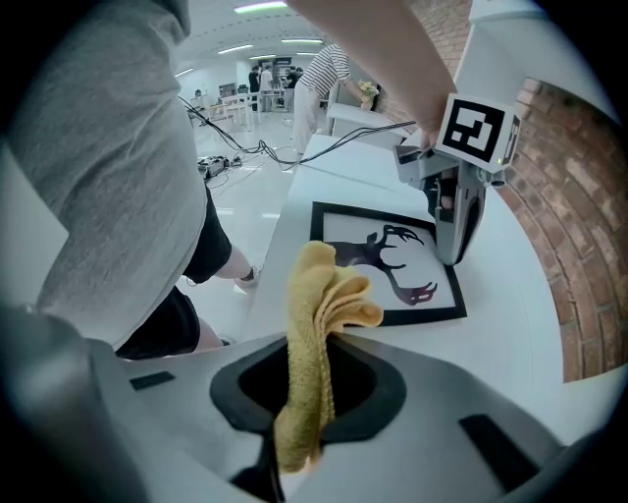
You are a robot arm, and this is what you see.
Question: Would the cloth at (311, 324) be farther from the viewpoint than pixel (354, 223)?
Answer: No

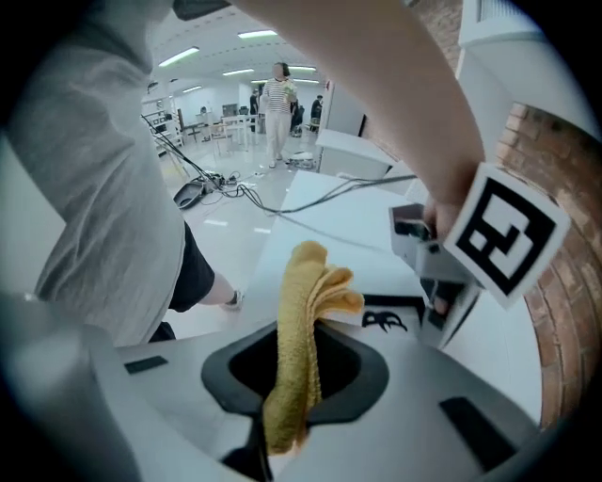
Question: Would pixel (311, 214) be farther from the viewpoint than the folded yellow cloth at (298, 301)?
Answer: Yes

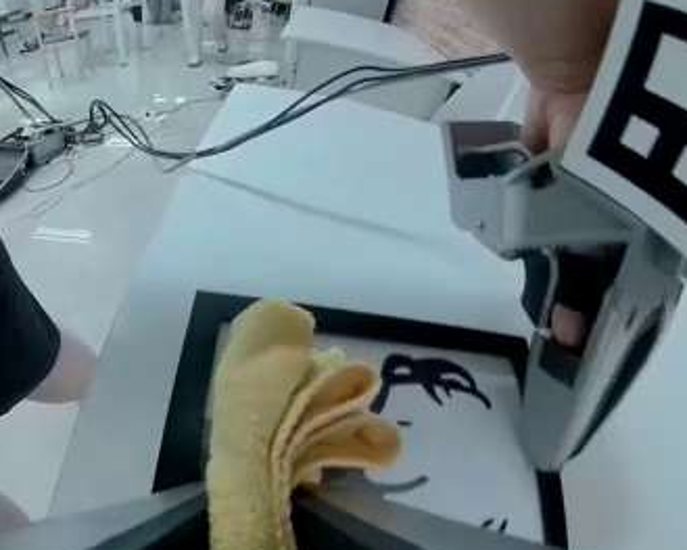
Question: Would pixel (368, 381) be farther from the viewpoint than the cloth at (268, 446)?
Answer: Yes

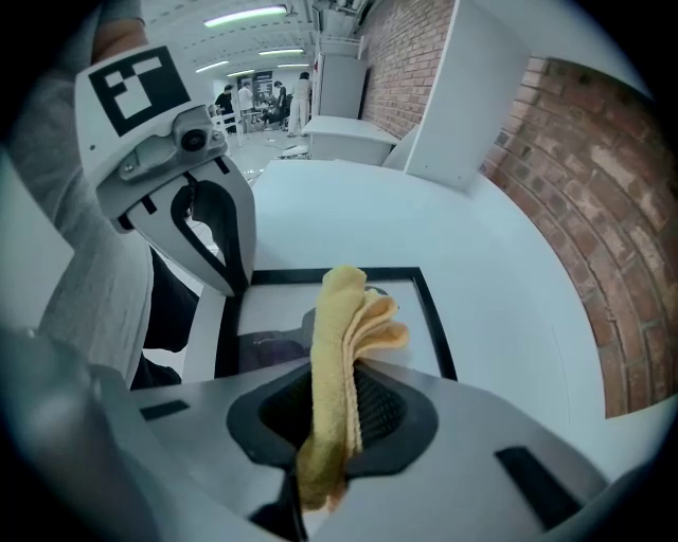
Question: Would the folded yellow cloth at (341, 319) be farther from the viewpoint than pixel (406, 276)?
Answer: No

